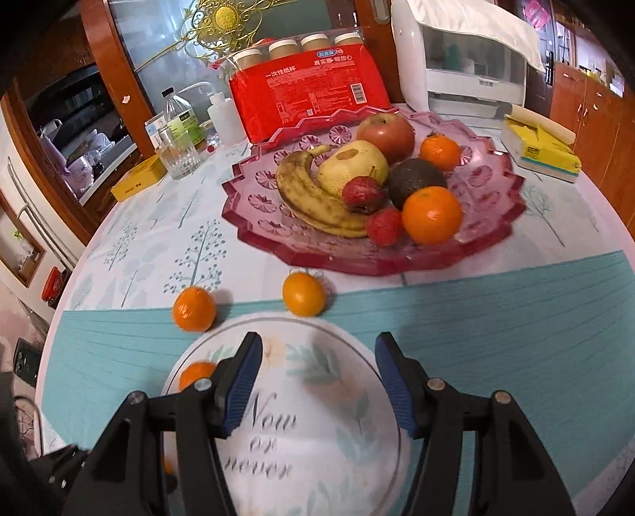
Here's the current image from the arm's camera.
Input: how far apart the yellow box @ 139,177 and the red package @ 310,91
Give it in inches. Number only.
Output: 17.7
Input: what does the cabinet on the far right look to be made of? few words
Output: reddish-brown wood
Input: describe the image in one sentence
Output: A two-jawed black gripper points at a round table with a teal and white cover, a pink fruit plate, a few small orange fruits around a round printed placemat, and assorted packages and bottles at the back.
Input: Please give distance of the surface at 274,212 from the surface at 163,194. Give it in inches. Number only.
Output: 13.9
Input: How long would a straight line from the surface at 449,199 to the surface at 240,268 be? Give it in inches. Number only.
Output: 7.7
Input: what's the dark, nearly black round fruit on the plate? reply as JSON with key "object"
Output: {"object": "avocado"}
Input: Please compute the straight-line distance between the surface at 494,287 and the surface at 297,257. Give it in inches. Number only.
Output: 6.5
